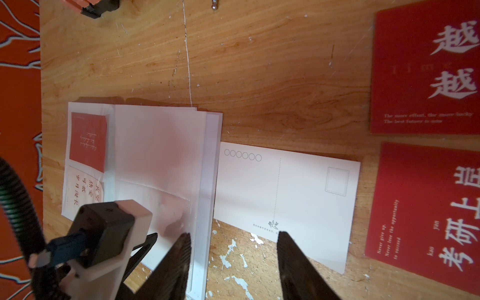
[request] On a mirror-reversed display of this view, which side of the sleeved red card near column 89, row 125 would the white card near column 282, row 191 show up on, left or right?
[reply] Left.
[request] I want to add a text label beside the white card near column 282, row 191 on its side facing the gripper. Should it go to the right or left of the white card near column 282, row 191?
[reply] Left.
